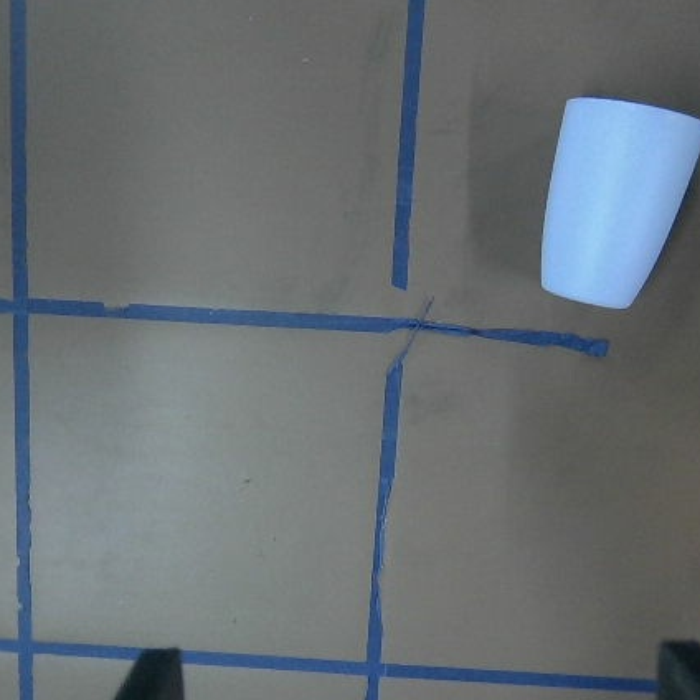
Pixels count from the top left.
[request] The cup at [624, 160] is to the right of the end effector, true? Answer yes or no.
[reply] yes
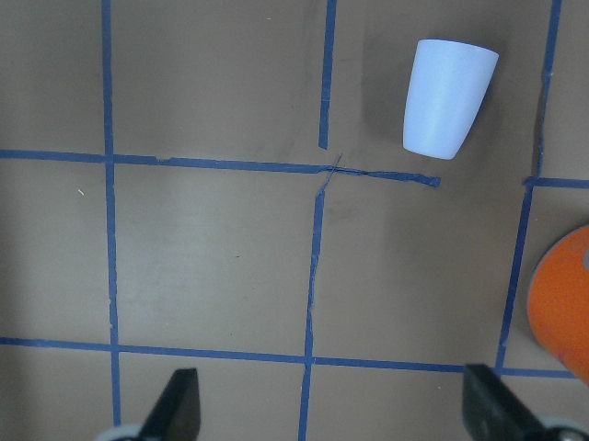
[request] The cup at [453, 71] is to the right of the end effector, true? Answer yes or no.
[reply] yes
